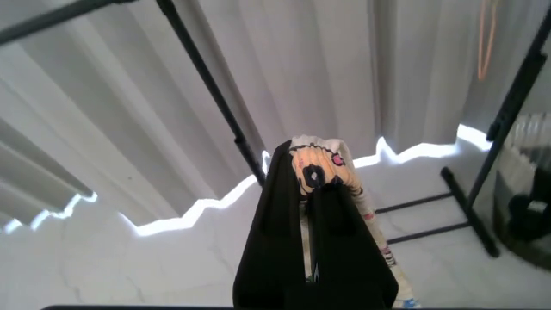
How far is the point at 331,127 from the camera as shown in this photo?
4.338 ft

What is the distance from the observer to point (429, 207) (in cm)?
121.4

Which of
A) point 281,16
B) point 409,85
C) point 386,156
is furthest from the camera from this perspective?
point 386,156

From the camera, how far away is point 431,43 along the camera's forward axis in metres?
1.03

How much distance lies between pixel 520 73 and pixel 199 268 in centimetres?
133.9

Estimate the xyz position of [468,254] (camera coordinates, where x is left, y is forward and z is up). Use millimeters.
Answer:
(-745, 1069, -371)

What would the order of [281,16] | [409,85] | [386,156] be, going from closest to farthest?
[281,16] < [409,85] < [386,156]

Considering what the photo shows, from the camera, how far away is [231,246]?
133.4cm

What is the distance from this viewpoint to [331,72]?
3.637 ft

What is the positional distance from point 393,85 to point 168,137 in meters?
1.01

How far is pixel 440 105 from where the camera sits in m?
1.22

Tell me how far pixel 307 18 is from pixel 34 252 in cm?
190.7

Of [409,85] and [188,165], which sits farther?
[188,165]

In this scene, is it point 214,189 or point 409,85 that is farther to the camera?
point 214,189

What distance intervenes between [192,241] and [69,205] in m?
0.94

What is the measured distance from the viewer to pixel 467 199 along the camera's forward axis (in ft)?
3.69

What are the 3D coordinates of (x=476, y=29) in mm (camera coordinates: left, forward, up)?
(-740, 1019, 465)

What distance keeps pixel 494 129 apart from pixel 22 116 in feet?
5.30

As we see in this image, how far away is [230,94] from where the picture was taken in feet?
3.84

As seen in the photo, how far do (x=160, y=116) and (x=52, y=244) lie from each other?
109.2 cm

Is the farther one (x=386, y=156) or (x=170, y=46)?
(x=386, y=156)

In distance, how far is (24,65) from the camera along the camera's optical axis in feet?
3.15

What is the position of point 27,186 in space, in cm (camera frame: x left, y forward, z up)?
(135.2, 154.7, -16.1)
